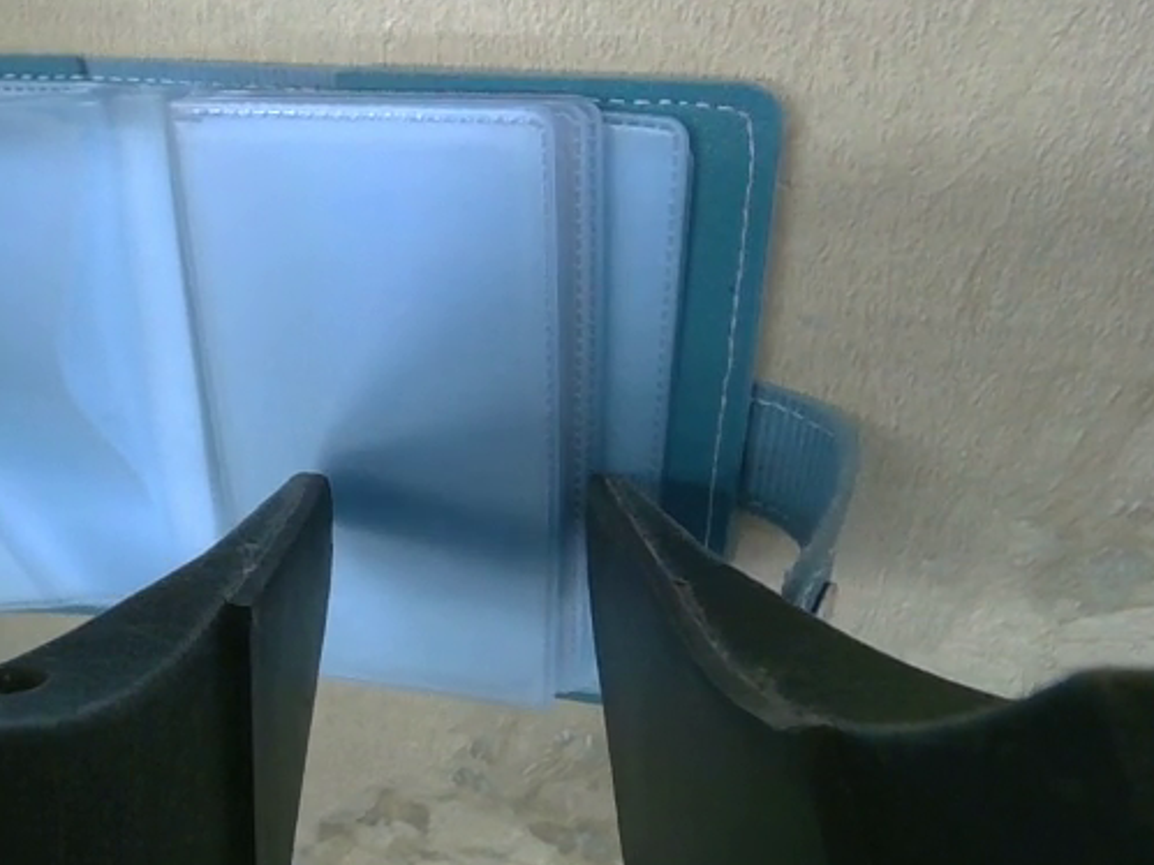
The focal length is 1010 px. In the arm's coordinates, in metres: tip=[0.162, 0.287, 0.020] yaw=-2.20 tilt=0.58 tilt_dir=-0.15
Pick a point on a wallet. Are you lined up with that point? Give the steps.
Wallet: at (227, 274)
Where the gripper would land: (468, 478)
Gap right in the image: about -0.036 m
Gap up in the image: about 0.031 m
Image right, in the arm's axes = (cos(yaw), sin(yaw)) = (cos(-2.20), sin(-2.20)) = (-0.589, -0.808)
Image up, in the arm's axes = (-sin(yaw), cos(yaw)) = (0.808, -0.589)
Move = gap right * image right + gap up * image up = -0.036 * (-0.589, -0.808) + 0.031 * (0.808, -0.589) = (0.046, 0.011) m
Target = tip + move = (0.162, 0.287) + (0.046, 0.011) = (0.208, 0.298) m
Distance to move = sqrt(0.046^2 + 0.011^2) = 0.047 m
Lined up (within 0.02 m)? 0.047 >= 0.02, so no
